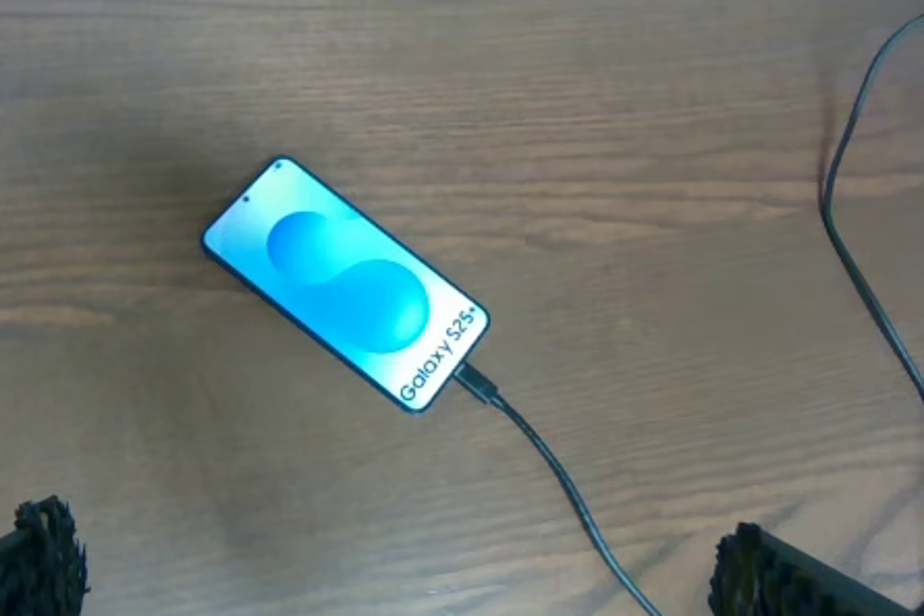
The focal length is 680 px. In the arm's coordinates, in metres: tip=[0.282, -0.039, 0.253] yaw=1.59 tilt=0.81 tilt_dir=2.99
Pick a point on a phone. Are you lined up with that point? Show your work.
Phone: pixel (358, 289)
Spot straight below the gripper: (301, 565)
Offset right in the image ≈ 0.023 m
Offset up in the image ≈ 0.145 m
Image right, in the arm's axes = (cos(yaw), sin(yaw)) = (cos(1.59), sin(1.59)) = (-0.019, 1.000)
Image up, in the arm's axes = (-sin(yaw), cos(yaw)) = (-1.000, -0.019)
Move = offset right × image right + offset up × image up = 0.023 × (-0.019, 1.000) + 0.145 × (-1.000, -0.019) = (-0.145, 0.020) m
Target = tip + move = (0.282, -0.039) + (-0.145, 0.020) = (0.137, -0.019) m
Length of the move = √((-0.145)² + 0.020²) = 0.146 m
Lined up (within 0.02 m)? 0.146 ≥ 0.02, so no
